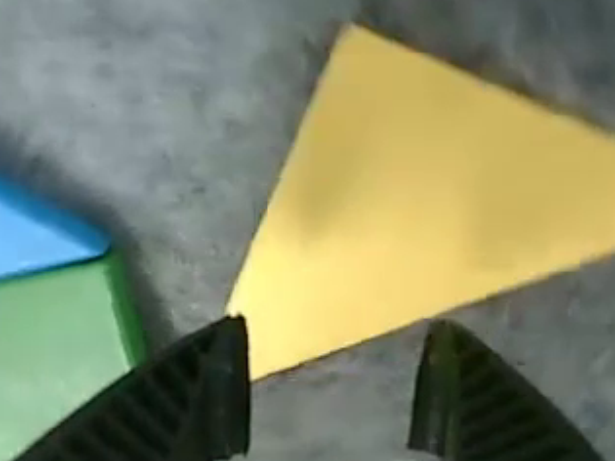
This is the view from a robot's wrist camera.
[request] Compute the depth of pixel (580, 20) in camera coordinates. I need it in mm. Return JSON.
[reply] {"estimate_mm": 138}
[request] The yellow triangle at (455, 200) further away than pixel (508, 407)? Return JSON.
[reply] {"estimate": true}
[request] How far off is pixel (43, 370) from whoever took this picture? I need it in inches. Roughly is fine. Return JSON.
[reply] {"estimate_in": 6}
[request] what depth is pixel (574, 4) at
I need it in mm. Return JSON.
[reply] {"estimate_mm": 138}
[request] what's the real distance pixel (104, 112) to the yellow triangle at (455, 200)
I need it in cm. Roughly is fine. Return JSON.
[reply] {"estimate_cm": 6}
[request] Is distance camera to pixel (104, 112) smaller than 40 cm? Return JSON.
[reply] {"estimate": true}
